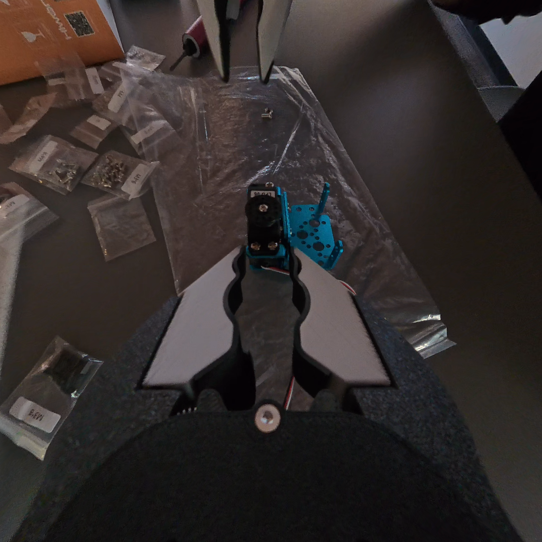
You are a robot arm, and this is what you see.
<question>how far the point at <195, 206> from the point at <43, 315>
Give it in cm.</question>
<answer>~13.4 centimeters</answer>
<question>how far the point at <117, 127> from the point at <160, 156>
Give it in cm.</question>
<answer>~5.7 centimeters</answer>
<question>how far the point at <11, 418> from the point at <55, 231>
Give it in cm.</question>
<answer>~13.0 centimeters</answer>
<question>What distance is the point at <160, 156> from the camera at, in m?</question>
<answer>It's 0.204 meters away.</answer>
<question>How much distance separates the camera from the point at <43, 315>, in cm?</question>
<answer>Maybe 16.2 centimeters.</answer>
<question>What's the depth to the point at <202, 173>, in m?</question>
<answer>I'd estimate 0.200 meters.</answer>
